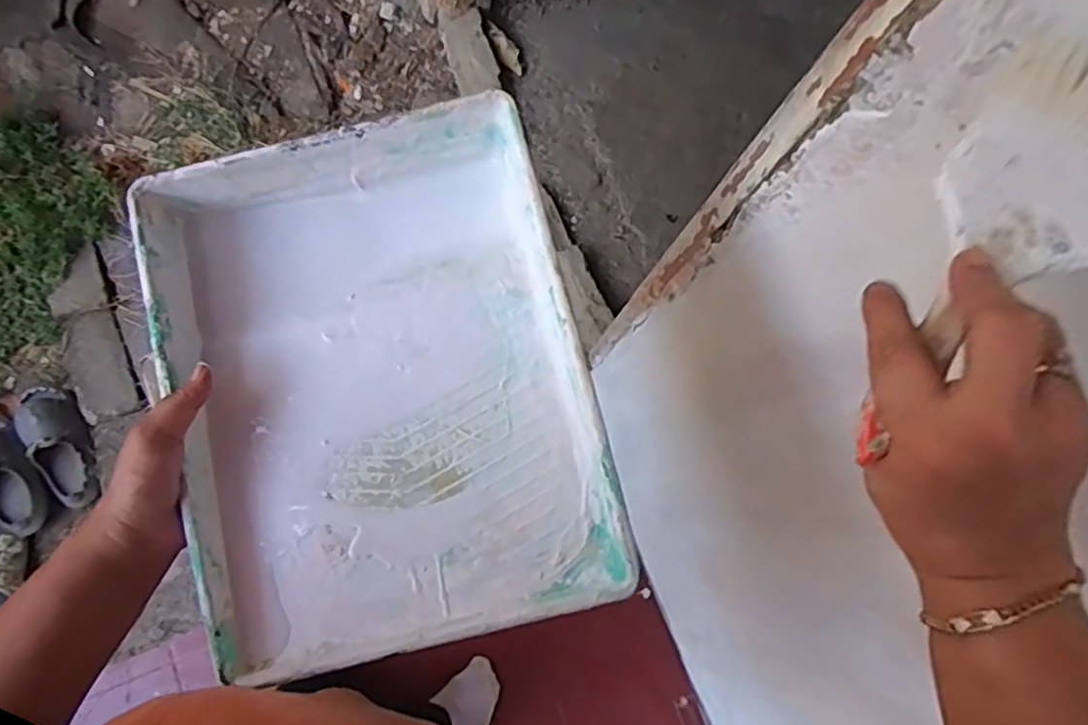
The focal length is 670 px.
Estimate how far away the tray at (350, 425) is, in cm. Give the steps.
Endpoints: (305, 137), (433, 645)
Real span ≈ 36.9 cm
Span in pixels = √((433 − 305)² + (645 − 137)²) = 524 px
Depth = focal length × real span / span in pixels = 670 × 36.9 / 524 = 47.2 cm
